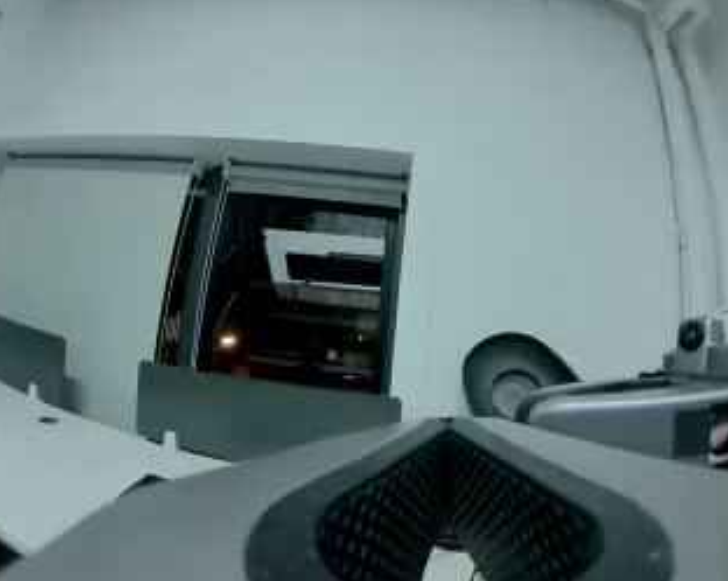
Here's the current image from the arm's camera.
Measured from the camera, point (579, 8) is 1186 mm away.
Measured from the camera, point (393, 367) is 1056 mm away.
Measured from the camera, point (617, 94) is 1125 mm away.
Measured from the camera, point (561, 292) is 1055 mm away.
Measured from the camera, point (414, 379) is 1045 mm away.
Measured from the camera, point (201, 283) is 1344 mm away.
